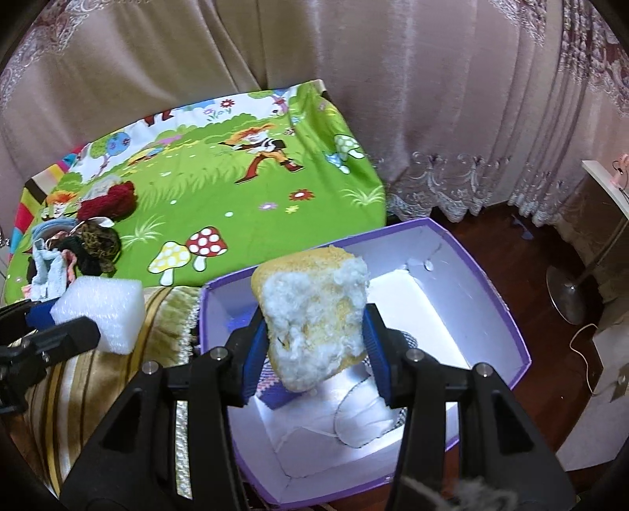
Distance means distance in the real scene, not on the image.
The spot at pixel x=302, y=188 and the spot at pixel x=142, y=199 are 304 mm apart.
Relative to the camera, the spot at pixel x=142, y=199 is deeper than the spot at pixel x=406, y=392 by 298 mm.
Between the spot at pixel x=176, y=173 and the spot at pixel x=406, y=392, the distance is 502 mm.
